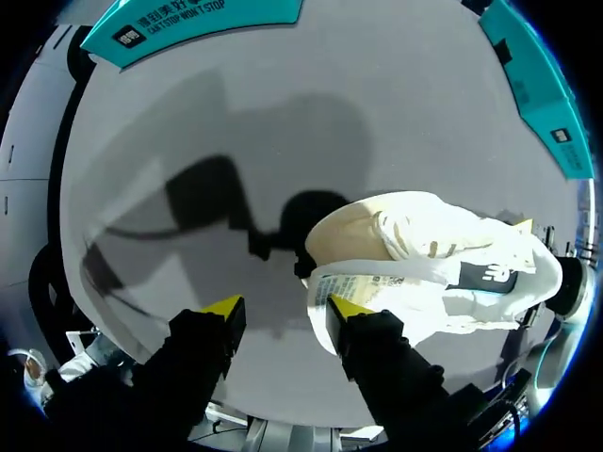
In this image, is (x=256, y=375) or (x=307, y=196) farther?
(x=256, y=375)

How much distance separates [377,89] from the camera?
16.1 cm

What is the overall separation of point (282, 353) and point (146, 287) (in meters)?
0.208

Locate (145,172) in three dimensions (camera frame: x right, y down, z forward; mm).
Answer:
(-194, -68, 199)

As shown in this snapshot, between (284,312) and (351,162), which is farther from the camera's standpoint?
(284,312)

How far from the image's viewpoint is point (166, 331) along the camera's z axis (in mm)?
222

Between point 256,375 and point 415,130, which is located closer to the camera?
point 415,130

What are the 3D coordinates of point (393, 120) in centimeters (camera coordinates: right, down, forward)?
(9.9, -10.6, 16.3)

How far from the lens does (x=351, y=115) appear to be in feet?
0.551

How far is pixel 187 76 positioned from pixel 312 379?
0.430 m

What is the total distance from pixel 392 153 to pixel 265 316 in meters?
0.213

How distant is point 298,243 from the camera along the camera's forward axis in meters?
0.187

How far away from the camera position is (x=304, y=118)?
0.569 feet

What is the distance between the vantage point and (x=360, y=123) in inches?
6.62

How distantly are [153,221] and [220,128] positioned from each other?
0.462 feet

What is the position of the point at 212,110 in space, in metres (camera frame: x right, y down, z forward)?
(-0.092, -0.128, 0.182)

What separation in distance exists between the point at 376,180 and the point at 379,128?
2.10 inches

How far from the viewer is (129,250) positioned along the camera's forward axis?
0.704 ft

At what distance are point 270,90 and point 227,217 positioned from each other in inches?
5.55

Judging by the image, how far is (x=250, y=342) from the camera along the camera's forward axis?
205 mm

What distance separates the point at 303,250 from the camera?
0.615 feet
